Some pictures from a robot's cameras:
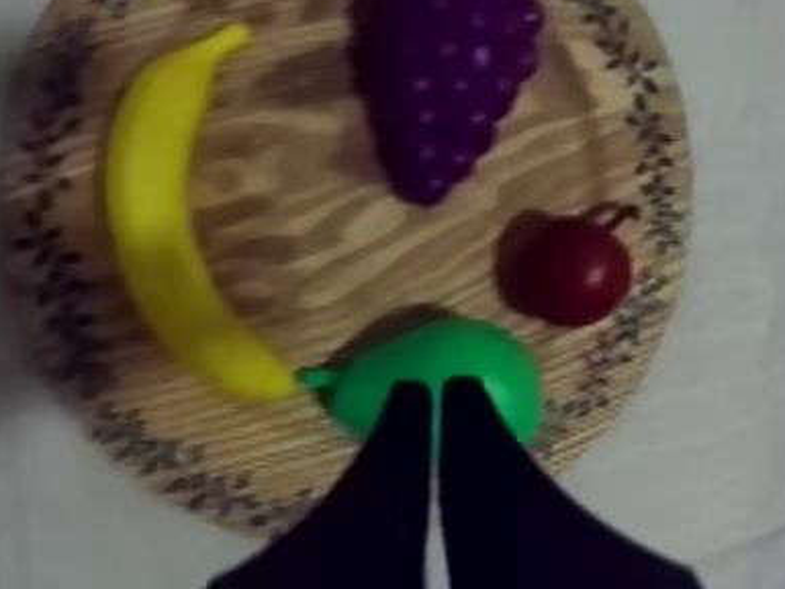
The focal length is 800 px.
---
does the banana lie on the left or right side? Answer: Left
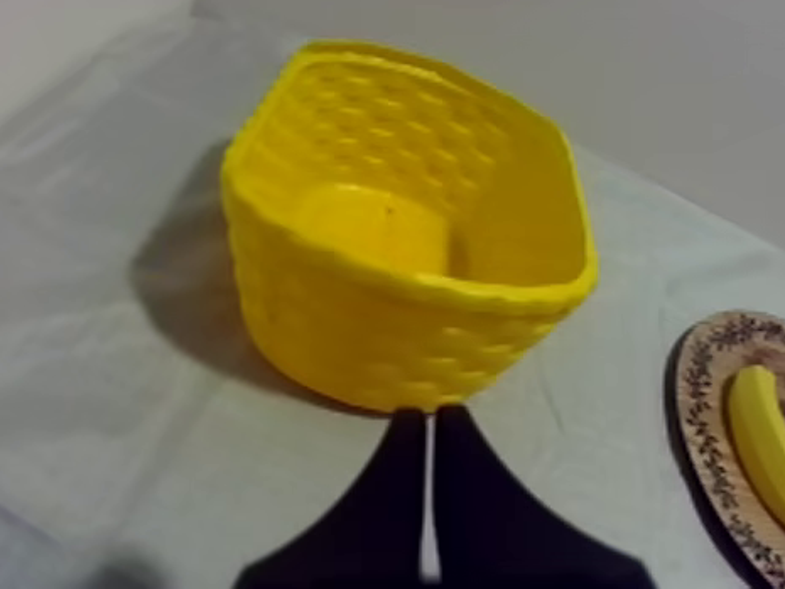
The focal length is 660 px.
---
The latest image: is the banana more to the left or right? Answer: Right
